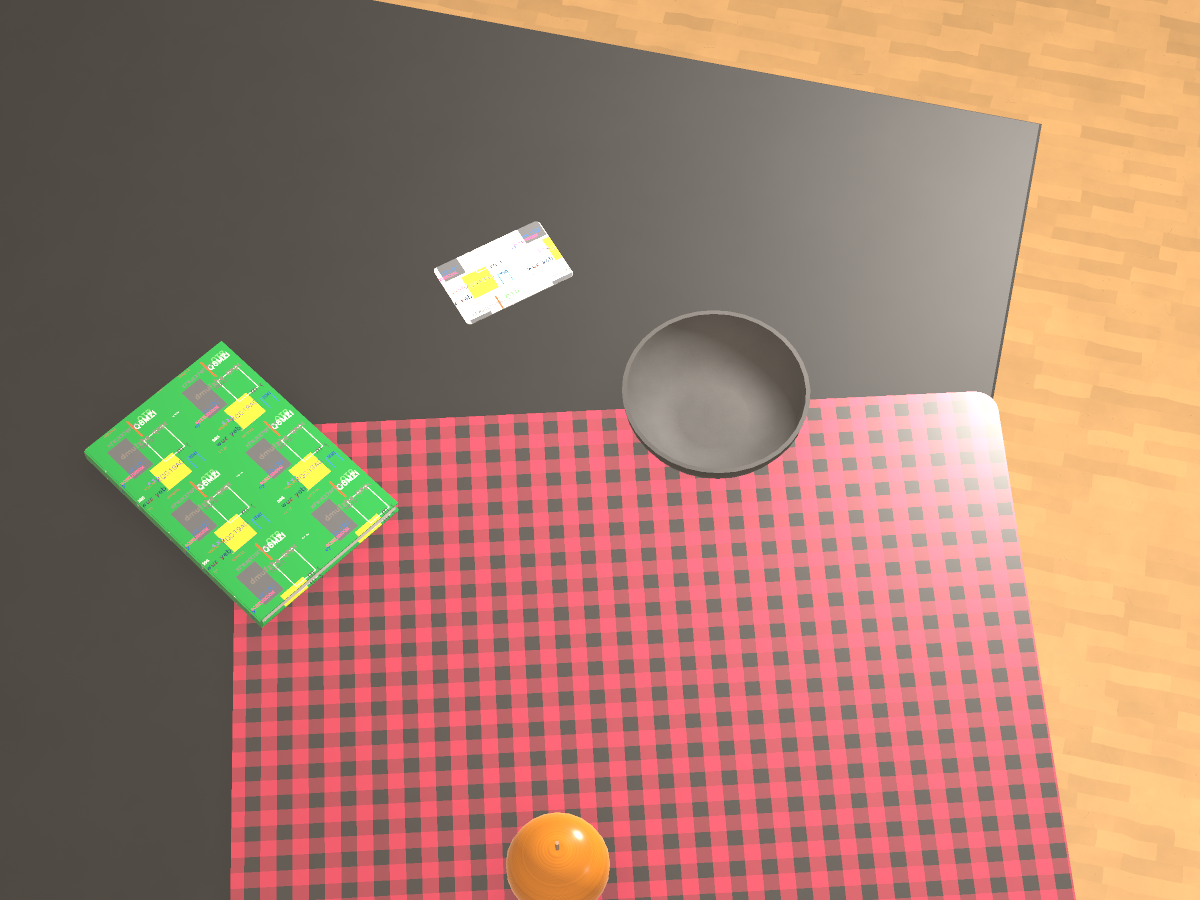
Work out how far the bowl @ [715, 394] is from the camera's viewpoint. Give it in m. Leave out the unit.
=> 1.72
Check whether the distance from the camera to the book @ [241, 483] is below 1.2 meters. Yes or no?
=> No.
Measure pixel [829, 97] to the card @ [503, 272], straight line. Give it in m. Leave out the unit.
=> 0.29
